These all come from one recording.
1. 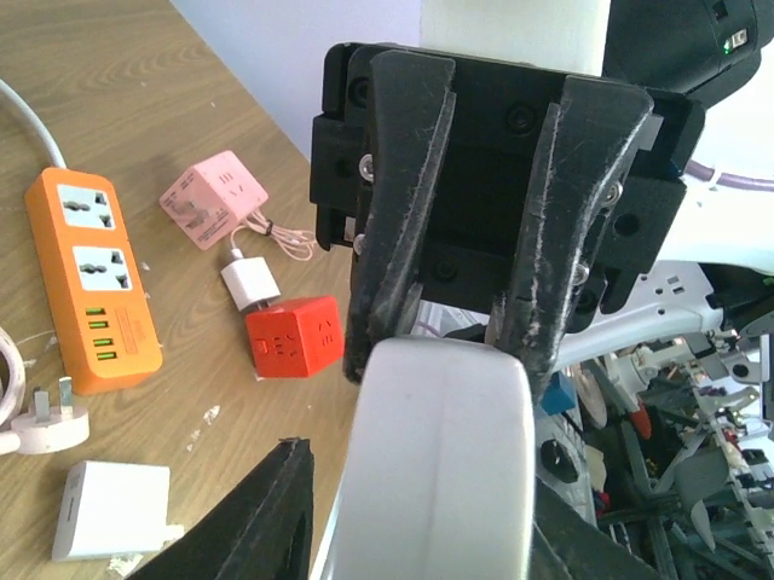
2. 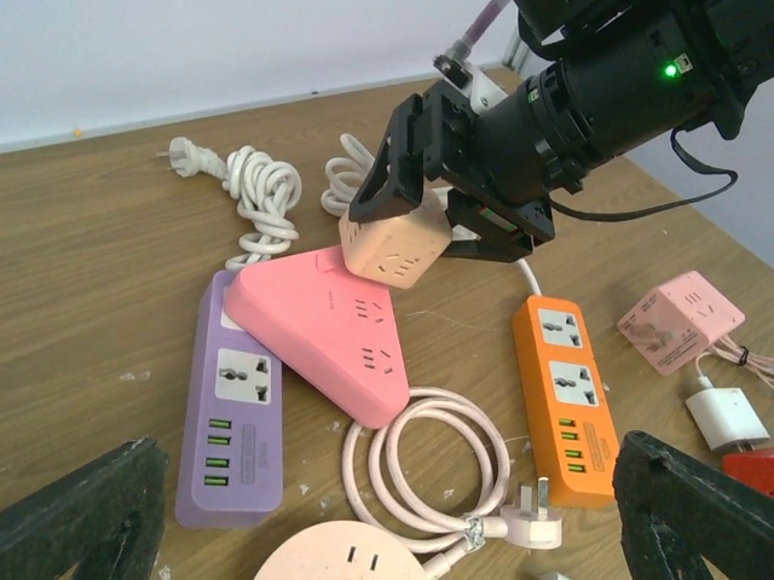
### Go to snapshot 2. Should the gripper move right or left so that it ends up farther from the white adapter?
left

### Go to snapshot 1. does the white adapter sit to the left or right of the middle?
left

